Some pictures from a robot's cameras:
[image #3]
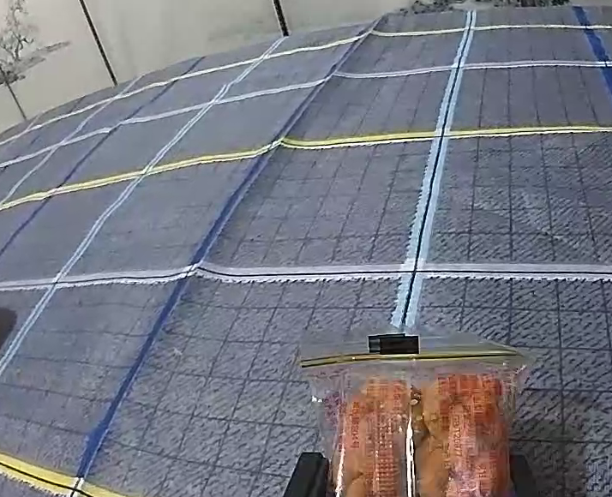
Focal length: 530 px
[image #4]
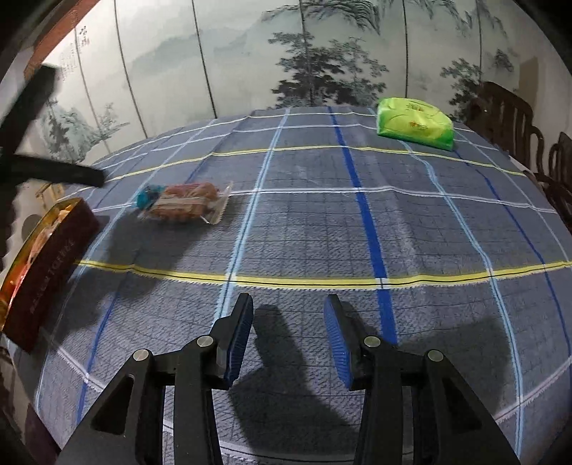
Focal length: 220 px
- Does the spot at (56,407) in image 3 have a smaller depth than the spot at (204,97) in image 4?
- yep
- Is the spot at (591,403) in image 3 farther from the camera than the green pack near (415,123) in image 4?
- nope
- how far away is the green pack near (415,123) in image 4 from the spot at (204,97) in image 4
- 105.3cm
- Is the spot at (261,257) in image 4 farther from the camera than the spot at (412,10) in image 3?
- nope
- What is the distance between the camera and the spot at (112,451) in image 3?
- 17.4cm
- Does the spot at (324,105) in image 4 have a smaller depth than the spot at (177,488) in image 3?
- nope
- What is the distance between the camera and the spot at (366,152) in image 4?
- 27.3cm
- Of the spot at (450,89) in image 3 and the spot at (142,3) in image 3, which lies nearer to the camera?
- the spot at (450,89) in image 3
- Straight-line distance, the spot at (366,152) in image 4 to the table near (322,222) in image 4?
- 16.2cm
